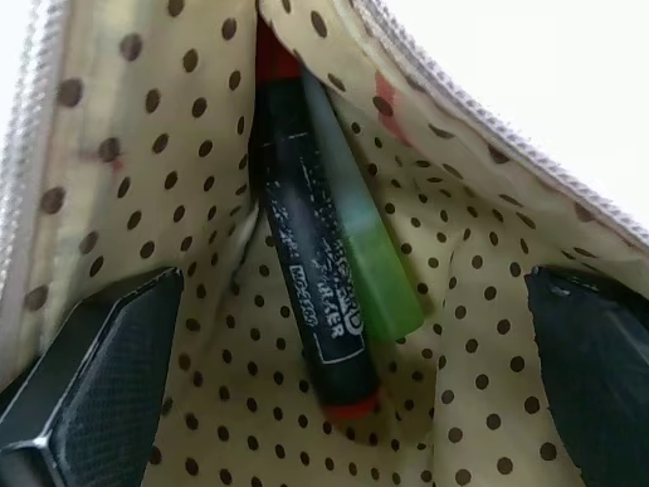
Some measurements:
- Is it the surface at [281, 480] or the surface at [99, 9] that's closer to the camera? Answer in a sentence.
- Looking at the surface at [281, 480] and the surface at [99, 9], what sits nearer the lens is the surface at [99, 9].
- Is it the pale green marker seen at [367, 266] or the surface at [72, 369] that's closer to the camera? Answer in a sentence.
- Looking at the pale green marker seen at [367, 266] and the surface at [72, 369], what sits nearer the lens is the surface at [72, 369].
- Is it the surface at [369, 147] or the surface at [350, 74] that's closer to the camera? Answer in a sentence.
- Looking at the surface at [369, 147] and the surface at [350, 74], what sits nearer the lens is the surface at [350, 74].
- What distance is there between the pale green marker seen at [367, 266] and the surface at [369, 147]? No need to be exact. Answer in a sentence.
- As the crow flies, the pale green marker seen at [367, 266] to the surface at [369, 147] is 3 cm.
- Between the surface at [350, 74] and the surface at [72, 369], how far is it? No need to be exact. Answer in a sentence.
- A straight line from the surface at [72, 369] to the surface at [350, 74] would be 6 cm long.
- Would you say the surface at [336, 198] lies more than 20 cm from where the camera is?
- no
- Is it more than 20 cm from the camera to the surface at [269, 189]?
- no
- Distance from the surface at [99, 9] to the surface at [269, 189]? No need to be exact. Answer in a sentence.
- Between the surface at [269, 189] and the surface at [99, 9], the distance is 7 cm.
